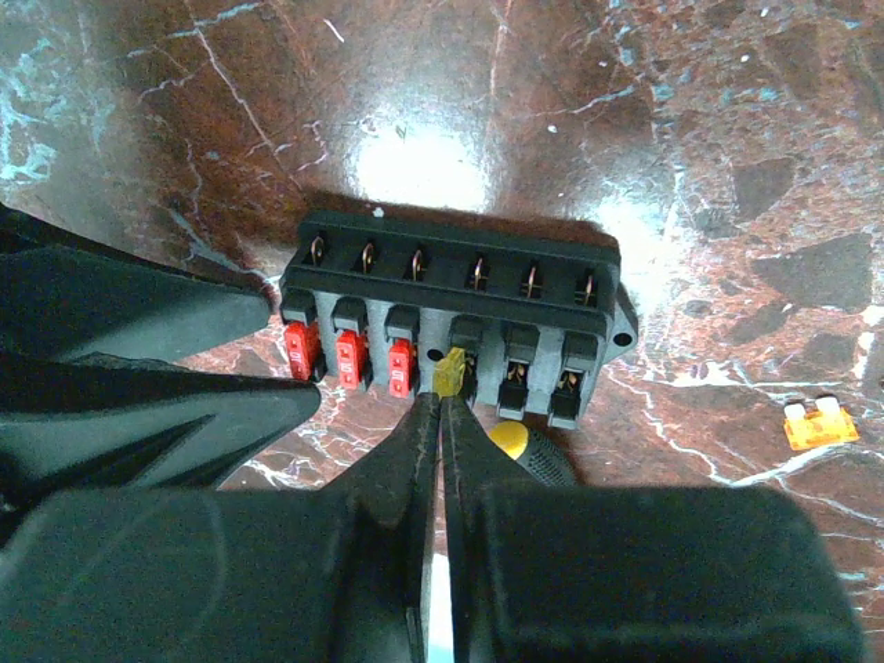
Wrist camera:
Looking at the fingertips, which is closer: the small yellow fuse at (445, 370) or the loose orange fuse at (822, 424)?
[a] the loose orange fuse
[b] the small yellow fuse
[b]
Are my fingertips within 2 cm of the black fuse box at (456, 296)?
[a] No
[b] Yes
[a]
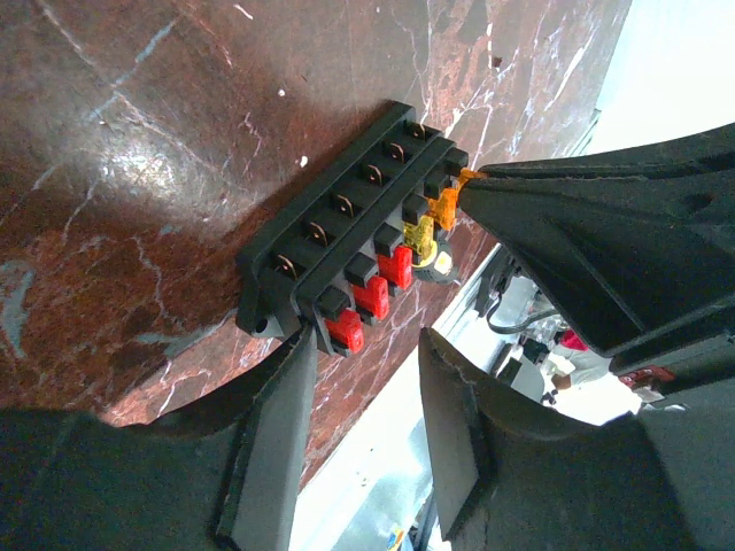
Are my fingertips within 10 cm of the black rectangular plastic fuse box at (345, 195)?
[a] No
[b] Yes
[b]
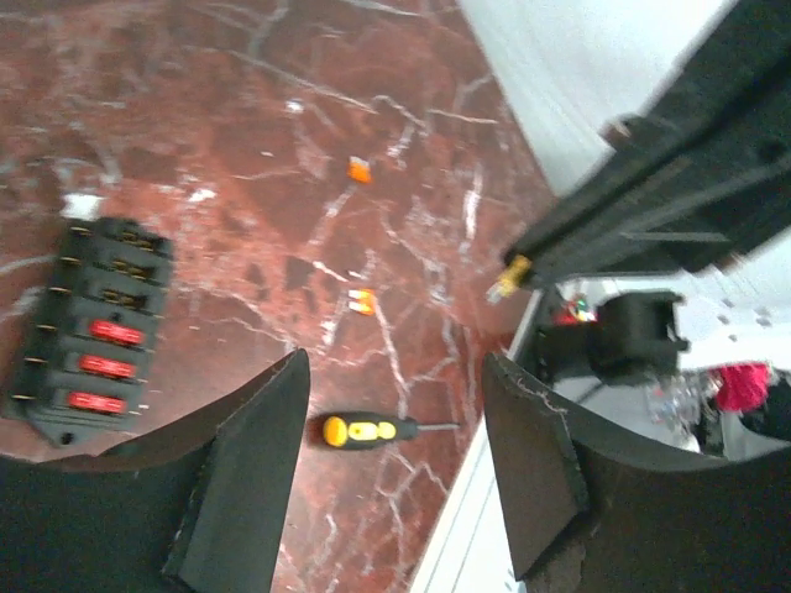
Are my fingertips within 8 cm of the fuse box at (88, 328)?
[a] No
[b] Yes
[a]
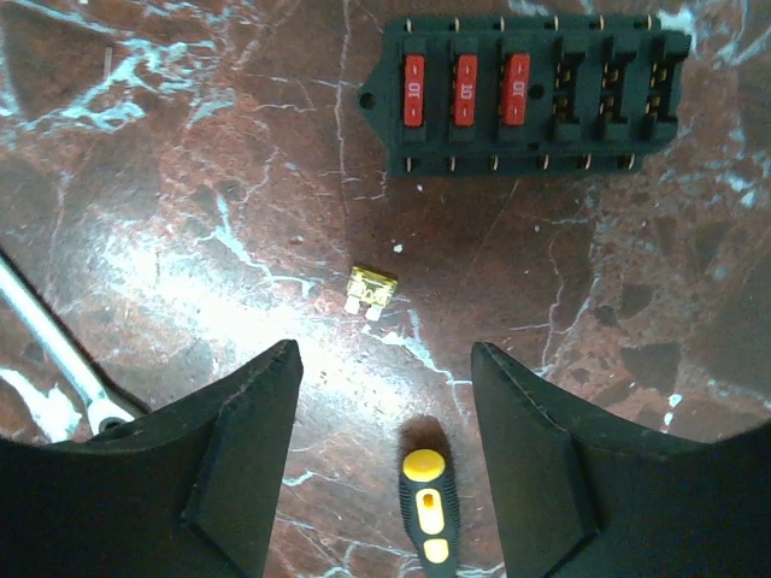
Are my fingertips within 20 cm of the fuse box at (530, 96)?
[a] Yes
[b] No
[a]
